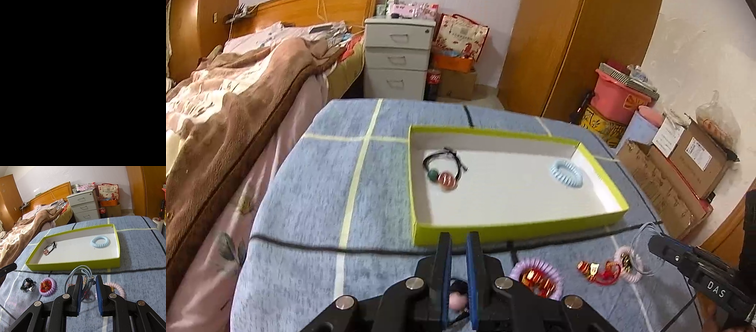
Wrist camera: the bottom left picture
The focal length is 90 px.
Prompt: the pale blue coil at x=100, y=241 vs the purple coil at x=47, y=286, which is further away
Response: the pale blue coil

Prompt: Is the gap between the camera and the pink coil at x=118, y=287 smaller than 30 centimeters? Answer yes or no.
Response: yes

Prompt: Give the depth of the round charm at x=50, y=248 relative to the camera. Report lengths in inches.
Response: 13.1 inches

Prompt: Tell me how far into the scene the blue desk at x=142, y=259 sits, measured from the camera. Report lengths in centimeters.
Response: 18.3 centimeters

